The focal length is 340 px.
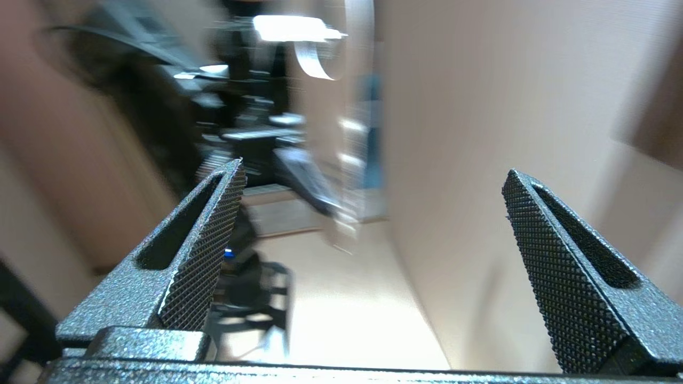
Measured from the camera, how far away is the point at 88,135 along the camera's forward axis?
0.910 metres

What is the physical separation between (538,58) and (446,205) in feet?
1.344

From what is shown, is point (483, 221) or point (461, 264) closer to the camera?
point (483, 221)

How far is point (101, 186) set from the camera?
93.6 centimetres

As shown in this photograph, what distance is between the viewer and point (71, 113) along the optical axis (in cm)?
88.2

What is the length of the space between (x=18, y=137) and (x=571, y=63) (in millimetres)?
1178

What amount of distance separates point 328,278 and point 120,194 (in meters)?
0.691

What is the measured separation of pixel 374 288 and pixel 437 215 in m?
0.431

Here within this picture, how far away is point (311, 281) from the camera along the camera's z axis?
120.6 centimetres

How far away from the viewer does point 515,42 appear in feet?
1.527

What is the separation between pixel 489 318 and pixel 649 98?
52.0 centimetres

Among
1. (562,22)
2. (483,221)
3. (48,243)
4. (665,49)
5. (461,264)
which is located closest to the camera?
(665,49)

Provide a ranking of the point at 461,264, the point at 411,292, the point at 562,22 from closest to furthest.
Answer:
the point at 562,22 < the point at 461,264 < the point at 411,292

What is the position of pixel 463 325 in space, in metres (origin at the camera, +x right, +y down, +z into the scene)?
(0.287, 0.317, 0.815)

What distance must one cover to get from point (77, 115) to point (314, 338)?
901 mm

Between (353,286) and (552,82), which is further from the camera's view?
(353,286)

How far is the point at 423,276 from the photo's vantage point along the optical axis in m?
1.043

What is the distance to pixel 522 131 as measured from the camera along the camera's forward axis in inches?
19.19

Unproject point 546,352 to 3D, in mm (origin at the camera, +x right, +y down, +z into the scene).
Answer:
(312, 245, 521)

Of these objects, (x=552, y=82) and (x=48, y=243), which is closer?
(x=552, y=82)

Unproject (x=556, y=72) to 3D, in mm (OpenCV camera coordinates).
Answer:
(255, -143, 407)

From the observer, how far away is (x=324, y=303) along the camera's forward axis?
113.1cm

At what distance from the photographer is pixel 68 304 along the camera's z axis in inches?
36.21
